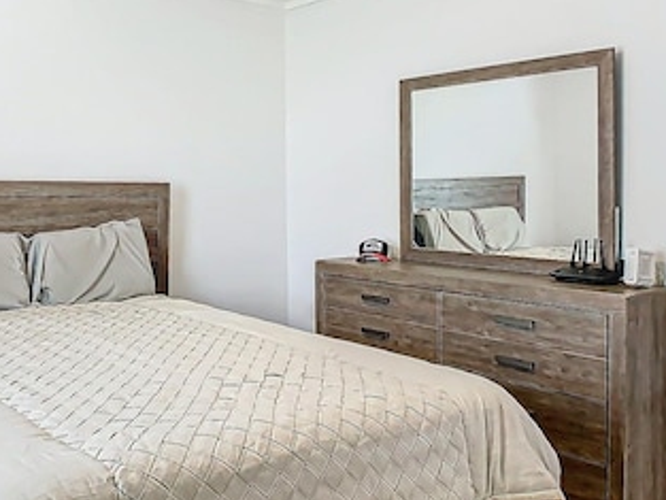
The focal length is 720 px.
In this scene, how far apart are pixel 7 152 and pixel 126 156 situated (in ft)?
2.17

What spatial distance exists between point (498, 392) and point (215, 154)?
260 cm

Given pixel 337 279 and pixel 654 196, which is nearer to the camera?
pixel 654 196

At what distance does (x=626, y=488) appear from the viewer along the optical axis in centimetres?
269

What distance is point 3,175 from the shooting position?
330 centimetres

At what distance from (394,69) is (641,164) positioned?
1.44m

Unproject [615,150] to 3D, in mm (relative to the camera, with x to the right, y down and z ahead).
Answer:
(1113, -408, 3080)

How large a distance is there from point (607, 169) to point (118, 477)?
7.95ft

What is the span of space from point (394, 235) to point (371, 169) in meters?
0.42

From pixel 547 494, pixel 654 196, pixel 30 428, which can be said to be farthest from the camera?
pixel 654 196

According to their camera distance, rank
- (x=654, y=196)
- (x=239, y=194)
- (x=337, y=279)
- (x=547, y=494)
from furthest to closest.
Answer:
(x=239, y=194)
(x=337, y=279)
(x=654, y=196)
(x=547, y=494)

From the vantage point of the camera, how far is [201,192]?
416cm

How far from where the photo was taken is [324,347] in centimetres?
241

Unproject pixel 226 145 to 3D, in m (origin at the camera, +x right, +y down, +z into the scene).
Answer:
(-0.65, -0.63, 4.27)

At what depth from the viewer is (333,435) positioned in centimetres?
167

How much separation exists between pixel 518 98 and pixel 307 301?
181 cm

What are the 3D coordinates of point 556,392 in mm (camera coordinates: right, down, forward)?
(809, 524, 2852)

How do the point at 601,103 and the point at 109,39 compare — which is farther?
the point at 109,39

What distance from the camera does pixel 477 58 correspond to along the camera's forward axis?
11.8 ft

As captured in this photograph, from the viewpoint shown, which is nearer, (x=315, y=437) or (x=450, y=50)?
(x=315, y=437)

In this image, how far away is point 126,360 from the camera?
7.14ft

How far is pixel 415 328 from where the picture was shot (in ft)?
10.9

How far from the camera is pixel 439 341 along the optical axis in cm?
322
